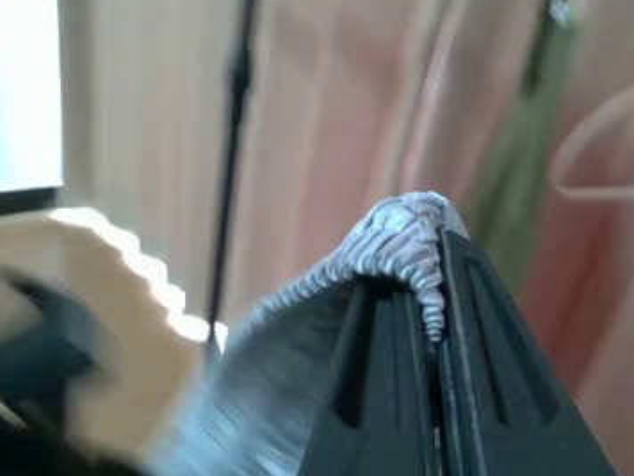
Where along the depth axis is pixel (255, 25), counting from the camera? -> Approx. 0.974m.
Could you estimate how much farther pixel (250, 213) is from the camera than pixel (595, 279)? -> Approx. 0.405m.
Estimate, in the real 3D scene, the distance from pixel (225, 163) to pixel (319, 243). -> Approx. 0.244m.
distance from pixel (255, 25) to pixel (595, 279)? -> Approx. 0.655m.
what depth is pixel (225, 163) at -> Approx. 1.119m.
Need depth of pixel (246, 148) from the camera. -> Approx. 1.089m.
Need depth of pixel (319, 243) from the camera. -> Approx. 1.035m.
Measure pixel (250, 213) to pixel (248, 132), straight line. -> Approx. 0.153m.
